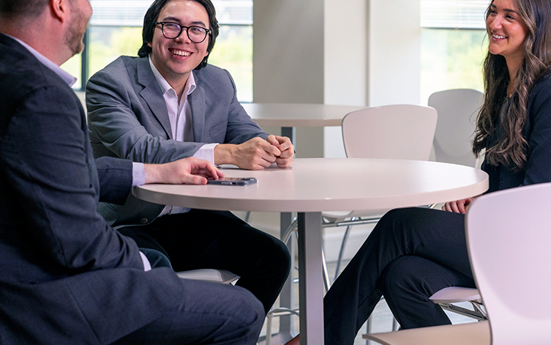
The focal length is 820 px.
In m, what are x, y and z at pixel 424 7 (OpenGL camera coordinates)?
(0.96, 1.07, -5.29)

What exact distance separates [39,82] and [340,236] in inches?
147

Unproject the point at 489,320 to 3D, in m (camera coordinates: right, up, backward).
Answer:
(0.39, -0.27, -1.50)

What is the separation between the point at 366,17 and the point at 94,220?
146 inches

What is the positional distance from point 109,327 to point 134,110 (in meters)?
1.02

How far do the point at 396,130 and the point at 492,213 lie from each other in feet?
5.88

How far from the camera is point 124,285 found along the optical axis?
1.59 m

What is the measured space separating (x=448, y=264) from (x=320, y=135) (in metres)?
2.82

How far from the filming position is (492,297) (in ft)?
4.94

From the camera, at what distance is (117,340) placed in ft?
5.42

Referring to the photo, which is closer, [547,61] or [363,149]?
[547,61]

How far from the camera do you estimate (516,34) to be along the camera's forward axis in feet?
8.16

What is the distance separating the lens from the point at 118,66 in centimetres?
251

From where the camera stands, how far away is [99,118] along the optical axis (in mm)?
2385

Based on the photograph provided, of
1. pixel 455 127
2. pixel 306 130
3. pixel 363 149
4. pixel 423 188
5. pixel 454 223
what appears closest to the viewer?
pixel 423 188

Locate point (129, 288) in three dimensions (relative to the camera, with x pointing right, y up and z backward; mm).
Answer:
(-286, -227, -1592)

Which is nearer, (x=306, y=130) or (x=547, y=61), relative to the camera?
(x=547, y=61)

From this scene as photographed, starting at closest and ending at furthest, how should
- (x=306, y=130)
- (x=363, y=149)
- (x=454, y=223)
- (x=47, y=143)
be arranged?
(x=47, y=143) < (x=454, y=223) < (x=363, y=149) < (x=306, y=130)

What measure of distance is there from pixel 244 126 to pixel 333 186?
82 cm

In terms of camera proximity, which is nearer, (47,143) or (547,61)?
(47,143)

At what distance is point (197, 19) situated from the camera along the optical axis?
253cm

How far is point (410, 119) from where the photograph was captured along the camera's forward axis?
3278 millimetres

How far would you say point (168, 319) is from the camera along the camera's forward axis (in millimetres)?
1631
